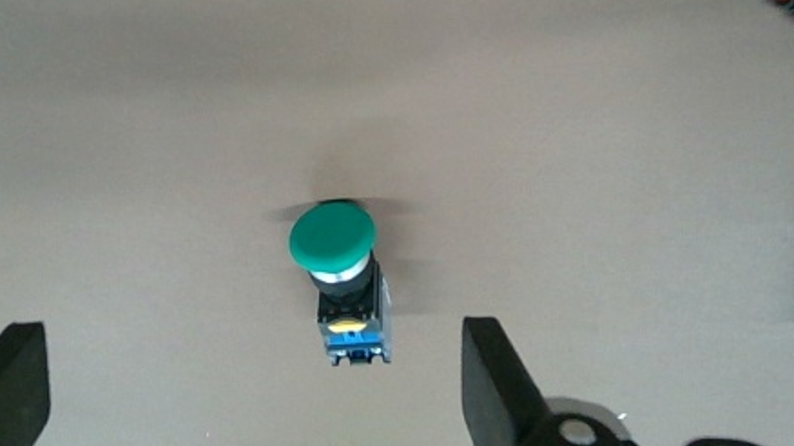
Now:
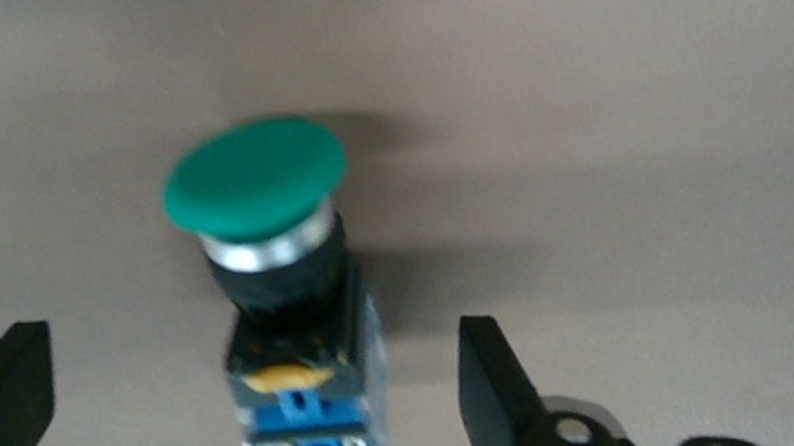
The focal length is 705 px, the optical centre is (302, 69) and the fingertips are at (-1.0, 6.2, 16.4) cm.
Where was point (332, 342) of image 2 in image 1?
[368, 309]
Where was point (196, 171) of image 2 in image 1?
[305, 243]
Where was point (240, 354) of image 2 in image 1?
[324, 314]
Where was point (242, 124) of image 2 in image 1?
[320, 202]
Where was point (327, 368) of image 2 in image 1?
[366, 322]
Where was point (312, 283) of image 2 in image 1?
[359, 285]
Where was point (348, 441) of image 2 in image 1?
[373, 349]
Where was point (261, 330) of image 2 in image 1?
[334, 303]
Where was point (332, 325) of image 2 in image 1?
[368, 300]
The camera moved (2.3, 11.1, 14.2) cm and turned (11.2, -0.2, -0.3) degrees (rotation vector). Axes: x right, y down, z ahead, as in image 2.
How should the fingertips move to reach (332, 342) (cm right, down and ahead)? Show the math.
Same point in image 1: (368, 309)
Lens distortion: small
With the camera's turn undone = (368, 309) rotated by (-11.2, 0.2, 0.3) degrees = (375, 477)
Disparity in y = 477 - 342 = 135 px
Pixels from centre = 477 - 69 = 408 px
Depth = (focal length · move down - pixels from centre · move ahead) / disparity = (705 · 11.1 - 408 · 14.2) / 135 = (7825.5 - 5793.6) / 135 = 2031.9 / 135 = 15.1 cm
Right of the camera = (x - centre x) · depth / focal length = (332 - 302) · 15.1 / 705 = 0.6 cm
Down from the camera = (y - centre y) · depth / focal length = (342 - 69) · 15.1 / 705 = 5.8 cm
From the fingertips = (right, down, depth) - fingertips = (0.6, 5.8, 15.1) - (-1.0, 6.2, 16.4) = (1.6, -0.4, -1.3) cm
Between the fingers? yes
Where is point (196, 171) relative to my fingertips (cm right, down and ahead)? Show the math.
Same point in image 1: (305, 243)
Lens distortion: small
With the camera's turn undone = (305, 243) rotated by (-11.2, 0.2, 0.3) degrees = (306, 399)
Disparity in y = 399 - 171 = 228 px
Pixels from centre = 399 - 69 = 330 px
Depth = (focal length · move down - pixels from centre · move ahead) / disparity = (705 · 11.1 - 330 · 14.2) / 228 = (7825.5 - 4686) / 228 = 3139.5 / 228 = 13.8 cm
Right of the camera = (x - centre x) · depth / focal length = (196 - 302) · 13.8 / 705 = -2.1 cm
Down from the camera = (y - centre y) · depth / focal length = (171 - 69) · 13.8 / 705 = 2.0 cm
From the fingertips = (right, down, depth) - fingertips = (-2.1, 2.0, 13.8) - (-1.0, 6.2, 16.4) = (-1.1, -4.2, -2.6) cm
Between the fingers? no
